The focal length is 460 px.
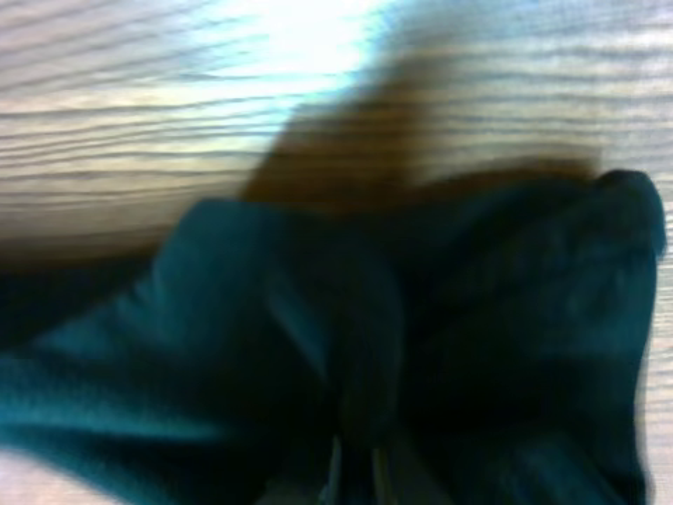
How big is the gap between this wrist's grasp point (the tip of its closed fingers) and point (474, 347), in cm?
13.2

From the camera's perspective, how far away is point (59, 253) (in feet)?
0.85

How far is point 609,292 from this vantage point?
0.20 m

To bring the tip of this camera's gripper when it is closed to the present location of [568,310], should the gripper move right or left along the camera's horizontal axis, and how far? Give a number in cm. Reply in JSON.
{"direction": "right", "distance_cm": 10.3}

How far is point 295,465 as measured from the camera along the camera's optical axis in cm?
6.3

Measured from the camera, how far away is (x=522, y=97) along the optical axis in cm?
18.8

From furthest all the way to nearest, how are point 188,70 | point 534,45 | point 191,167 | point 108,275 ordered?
point 108,275
point 191,167
point 188,70
point 534,45

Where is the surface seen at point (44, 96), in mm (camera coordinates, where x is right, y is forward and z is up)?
(-135, 214, 72)

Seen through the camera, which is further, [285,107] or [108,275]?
[108,275]

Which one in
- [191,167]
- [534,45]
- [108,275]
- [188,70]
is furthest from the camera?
[108,275]

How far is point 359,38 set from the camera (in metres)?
0.18

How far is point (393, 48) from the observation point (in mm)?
186

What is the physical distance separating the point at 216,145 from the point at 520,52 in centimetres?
13.9

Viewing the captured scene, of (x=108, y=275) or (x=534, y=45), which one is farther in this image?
(x=108, y=275)

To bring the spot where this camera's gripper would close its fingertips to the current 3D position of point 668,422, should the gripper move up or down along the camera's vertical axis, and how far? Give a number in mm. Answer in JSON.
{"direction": "down", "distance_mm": 69}

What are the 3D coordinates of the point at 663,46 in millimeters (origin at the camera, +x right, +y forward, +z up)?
(129, 172, 81)

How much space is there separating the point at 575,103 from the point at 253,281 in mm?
165

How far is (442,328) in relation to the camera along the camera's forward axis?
0.697 ft

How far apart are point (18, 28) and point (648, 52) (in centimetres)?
26.3

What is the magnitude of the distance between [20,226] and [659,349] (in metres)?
0.36

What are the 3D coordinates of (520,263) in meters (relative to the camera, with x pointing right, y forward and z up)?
(0.085, 0.205, -0.005)

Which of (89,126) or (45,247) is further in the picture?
(45,247)

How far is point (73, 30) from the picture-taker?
7.80 inches

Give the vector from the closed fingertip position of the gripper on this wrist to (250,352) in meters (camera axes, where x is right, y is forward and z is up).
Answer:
(-0.047, 0.136, -0.016)

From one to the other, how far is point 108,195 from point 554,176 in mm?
219

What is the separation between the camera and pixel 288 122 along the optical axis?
0.21 meters

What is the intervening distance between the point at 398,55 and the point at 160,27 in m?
0.10
